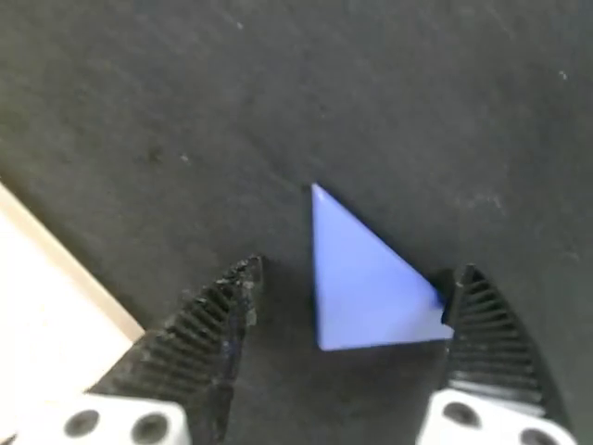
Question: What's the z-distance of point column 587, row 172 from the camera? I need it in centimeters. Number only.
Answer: 12.0

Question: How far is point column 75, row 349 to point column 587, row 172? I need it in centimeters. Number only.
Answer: 15.3

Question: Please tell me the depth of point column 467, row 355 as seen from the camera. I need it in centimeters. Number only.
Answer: 8.8

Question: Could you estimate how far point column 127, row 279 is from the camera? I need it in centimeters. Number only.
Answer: 11.7

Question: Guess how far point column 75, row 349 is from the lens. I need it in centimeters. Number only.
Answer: 11.9

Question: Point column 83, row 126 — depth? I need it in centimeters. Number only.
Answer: 10.2

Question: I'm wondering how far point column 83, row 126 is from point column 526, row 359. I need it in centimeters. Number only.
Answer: 11.2

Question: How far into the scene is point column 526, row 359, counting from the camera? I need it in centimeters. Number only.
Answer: 8.8

